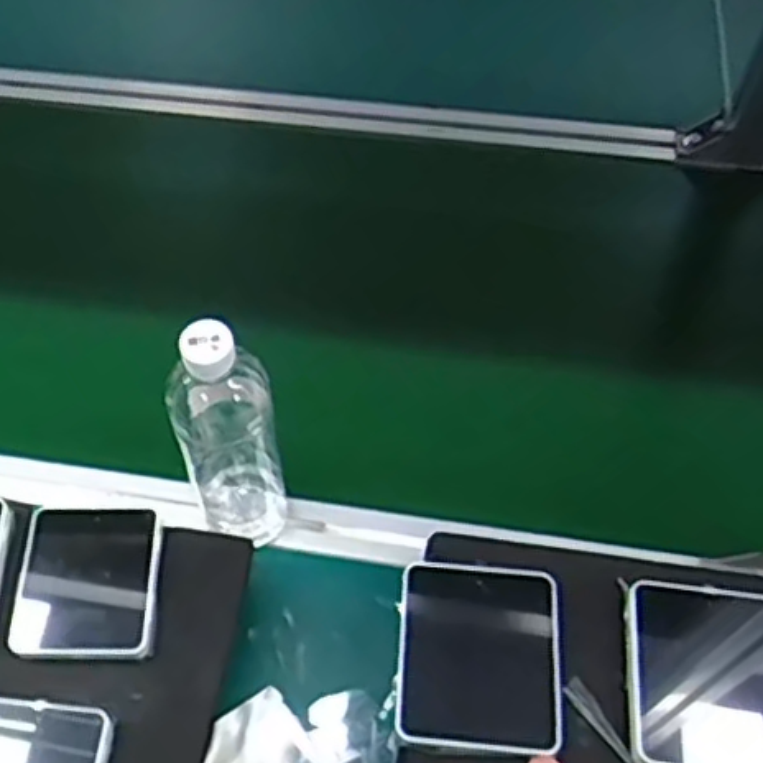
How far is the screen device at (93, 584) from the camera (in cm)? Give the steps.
Opposite edges: (16, 587), (157, 586)
True size: about 9.0 cm
Apparent size = sqrt((157 - 16)^2 + (587 - 586)^2) = 141 px
Focal length: about 930 px
Distance = focal length * true size / apparent size = 930 * 9.0 / 141 = 59.4 cm
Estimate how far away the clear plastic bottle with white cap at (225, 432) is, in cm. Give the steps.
Opposite edges: (217, 319), (256, 547)
True size: about 15.3 cm
Apparent size = sqrt((256 - 217)^2 + (547 - 319)^2) = 231 px
Distance = focal length * true size / apparent size = 930 * 15.3 / 231 = 61.6 cm
